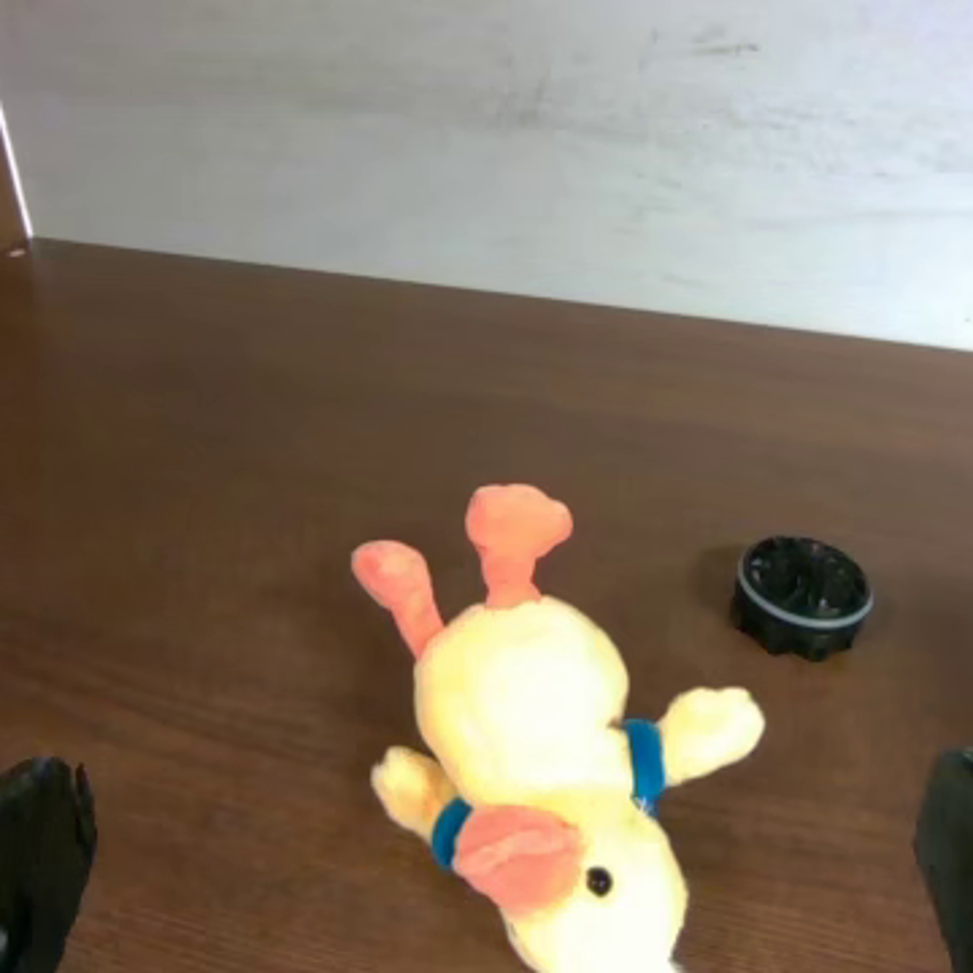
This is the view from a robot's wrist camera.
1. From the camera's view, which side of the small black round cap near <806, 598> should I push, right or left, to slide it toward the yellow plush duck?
Right.
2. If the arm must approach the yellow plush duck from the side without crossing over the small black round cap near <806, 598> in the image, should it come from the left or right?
Left.
